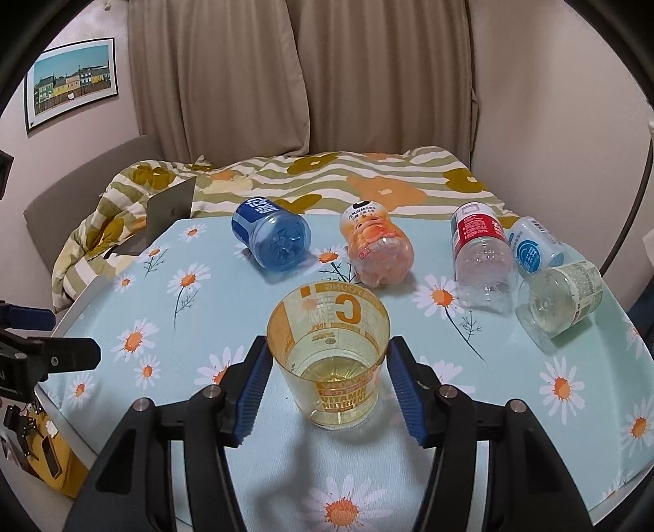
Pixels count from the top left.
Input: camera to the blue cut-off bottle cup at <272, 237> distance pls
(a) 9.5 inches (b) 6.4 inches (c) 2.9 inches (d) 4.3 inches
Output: a
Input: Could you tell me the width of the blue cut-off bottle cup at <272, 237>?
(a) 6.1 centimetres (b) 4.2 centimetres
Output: a
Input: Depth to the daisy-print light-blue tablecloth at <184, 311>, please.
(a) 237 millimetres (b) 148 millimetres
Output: a
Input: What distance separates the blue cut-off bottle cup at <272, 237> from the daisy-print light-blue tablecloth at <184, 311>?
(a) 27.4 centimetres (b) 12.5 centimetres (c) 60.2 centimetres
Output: b
